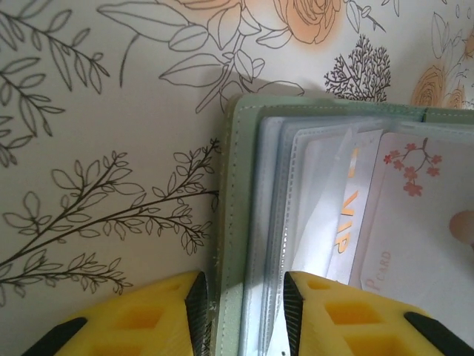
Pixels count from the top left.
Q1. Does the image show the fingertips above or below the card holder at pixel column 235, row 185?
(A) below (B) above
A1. (A)

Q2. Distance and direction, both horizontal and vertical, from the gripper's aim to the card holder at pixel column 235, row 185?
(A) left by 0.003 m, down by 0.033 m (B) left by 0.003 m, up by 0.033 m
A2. (B)

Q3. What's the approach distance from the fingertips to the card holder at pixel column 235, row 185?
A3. 0.006 m

